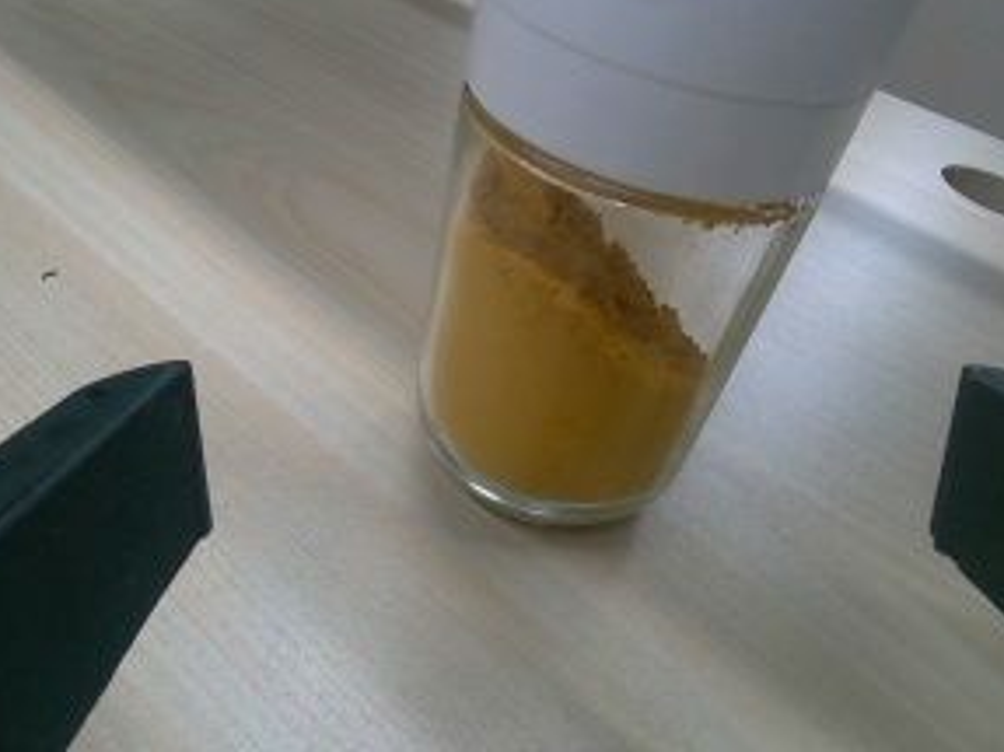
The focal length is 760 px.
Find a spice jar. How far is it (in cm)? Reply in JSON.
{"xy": [687, 33], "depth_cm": 8.0}
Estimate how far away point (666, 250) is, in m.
0.101
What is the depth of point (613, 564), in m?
0.141
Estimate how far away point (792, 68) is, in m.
0.083
